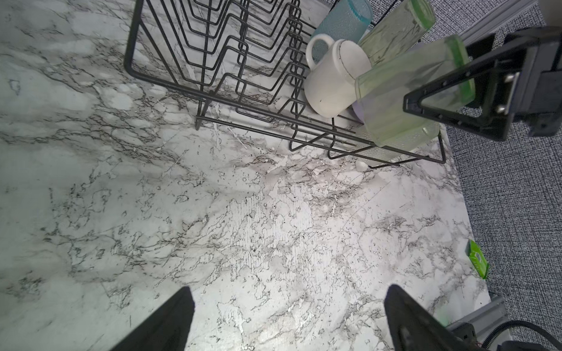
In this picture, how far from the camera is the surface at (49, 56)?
about 228 mm

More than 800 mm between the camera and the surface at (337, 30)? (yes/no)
no

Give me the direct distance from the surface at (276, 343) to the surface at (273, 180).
about 204 mm

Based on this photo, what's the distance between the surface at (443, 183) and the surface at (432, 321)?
about 608 mm

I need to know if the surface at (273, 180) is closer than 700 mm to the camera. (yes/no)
yes

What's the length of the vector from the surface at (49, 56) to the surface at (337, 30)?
about 377 mm

